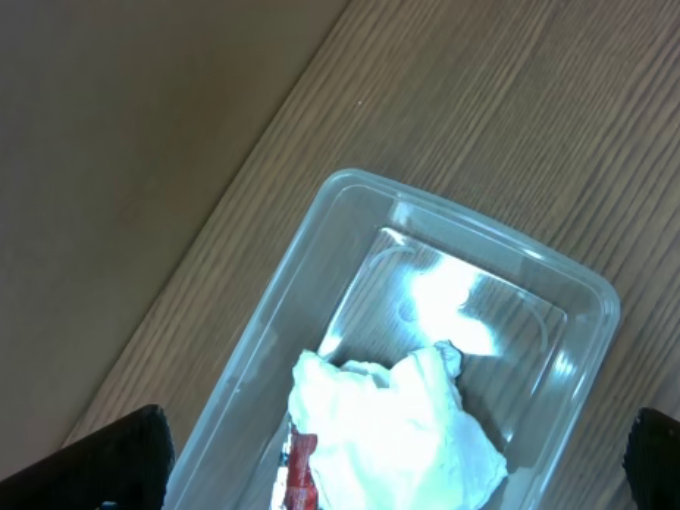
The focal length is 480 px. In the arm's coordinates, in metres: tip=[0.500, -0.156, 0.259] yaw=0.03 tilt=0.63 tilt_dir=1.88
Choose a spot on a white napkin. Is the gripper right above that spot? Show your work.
White napkin: pixel (406, 459)
Spot straight below the gripper: (469, 368)
Gap right in the picture: about -0.040 m
Gap up in the picture: about -0.058 m
Picture right, in the arm's axes = (cos(yaw), sin(yaw)) = (cos(0.03), sin(0.03)) = (1.000, 0.030)
Picture up, in the arm's axes = (-sin(yaw), cos(yaw)) = (-0.030, 1.000)
Move = gap right * picture right + gap up * picture up = -0.040 * (1.000, 0.030) + (-0.058) * (-0.030, 1.000) = (-0.038, -0.059) m
Target = tip + move = (0.500, -0.156) + (-0.038, -0.059) = (0.462, -0.215) m
Distance to move = sqrt((-0.038)^2 + (-0.059)^2) = 0.070 m
Lined up (within 0.02 m)? 0.070 >= 0.02, so no
